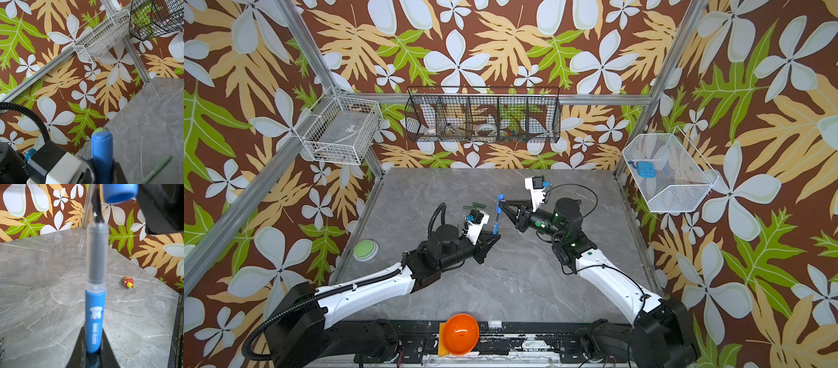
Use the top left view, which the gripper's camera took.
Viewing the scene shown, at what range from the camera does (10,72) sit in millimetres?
631

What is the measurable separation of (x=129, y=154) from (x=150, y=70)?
0.499 metres

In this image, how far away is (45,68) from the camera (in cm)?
64.7

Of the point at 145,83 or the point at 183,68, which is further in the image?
the point at 145,83

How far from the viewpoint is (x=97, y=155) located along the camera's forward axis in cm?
8.5

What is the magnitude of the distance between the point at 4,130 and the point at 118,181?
72.0 centimetres

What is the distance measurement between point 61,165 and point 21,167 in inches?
3.96

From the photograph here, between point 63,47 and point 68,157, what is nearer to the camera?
point 68,157

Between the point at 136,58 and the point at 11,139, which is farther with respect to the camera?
the point at 136,58

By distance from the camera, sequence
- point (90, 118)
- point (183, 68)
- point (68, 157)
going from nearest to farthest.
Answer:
point (68, 157) → point (183, 68) → point (90, 118)

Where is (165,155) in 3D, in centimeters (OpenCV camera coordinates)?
(23.1, 18.5, 40.7)

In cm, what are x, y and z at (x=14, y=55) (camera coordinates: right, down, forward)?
(-33.9, -15.1, 62.7)

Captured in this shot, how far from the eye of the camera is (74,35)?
69.9cm

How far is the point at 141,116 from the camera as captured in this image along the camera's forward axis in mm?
612

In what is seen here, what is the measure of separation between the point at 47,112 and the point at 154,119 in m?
0.508

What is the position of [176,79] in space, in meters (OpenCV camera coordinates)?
(0.423, -0.059, 0.652)

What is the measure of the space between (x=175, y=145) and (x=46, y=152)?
419mm

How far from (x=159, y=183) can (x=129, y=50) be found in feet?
2.109

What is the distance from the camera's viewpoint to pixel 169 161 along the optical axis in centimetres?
38.6

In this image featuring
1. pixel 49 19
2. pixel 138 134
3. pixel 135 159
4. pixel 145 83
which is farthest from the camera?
pixel 145 83

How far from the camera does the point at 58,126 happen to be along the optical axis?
2.402 ft

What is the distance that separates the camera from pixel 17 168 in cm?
19.2

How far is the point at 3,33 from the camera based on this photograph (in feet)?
1.983
